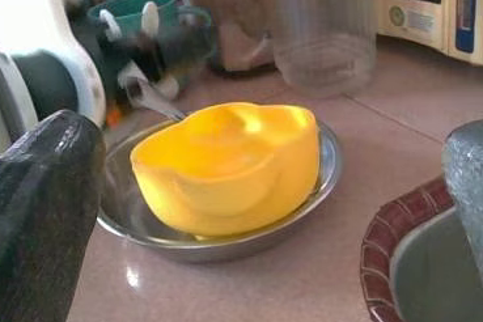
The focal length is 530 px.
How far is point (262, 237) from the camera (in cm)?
29.5
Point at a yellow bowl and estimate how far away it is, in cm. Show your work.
Location: (229, 169)
Edge pixels: (142, 196), (317, 141)
Size in the image = √((317 − 142)² + (196 − 141)²) = 183 px
Real size ≈ 10.6 cm
Depth = focal length × real size ÷ size in the image = 530 × 10.6 ÷ 183 = 30.7 cm
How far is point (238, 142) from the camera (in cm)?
32.5
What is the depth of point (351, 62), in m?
0.459
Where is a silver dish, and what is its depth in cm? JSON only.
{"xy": [125, 215], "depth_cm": 34.6}
